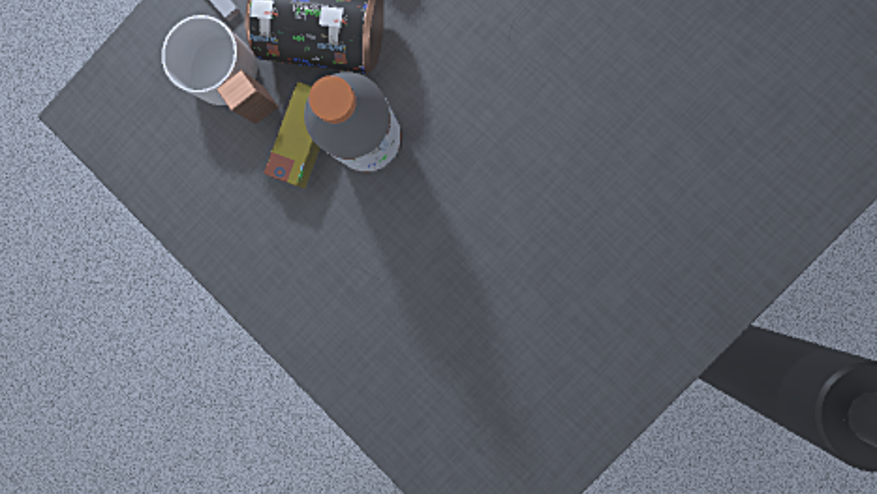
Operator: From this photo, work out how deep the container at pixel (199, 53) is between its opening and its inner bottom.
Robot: About 5 centimeters
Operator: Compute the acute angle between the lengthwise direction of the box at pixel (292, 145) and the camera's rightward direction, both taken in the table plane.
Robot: About 70°
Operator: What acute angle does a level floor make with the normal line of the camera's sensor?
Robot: About 88°
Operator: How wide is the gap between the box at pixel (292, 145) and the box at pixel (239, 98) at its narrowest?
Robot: About 2 centimeters
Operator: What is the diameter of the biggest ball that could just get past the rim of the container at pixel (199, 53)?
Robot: About 7 centimeters
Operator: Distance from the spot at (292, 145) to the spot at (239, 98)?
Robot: About 6 centimeters
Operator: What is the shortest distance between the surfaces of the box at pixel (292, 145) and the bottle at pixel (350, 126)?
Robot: About 1 centimeter
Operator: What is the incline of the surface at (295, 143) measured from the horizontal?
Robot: About 0°
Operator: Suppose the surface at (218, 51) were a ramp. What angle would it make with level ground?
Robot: About 0°
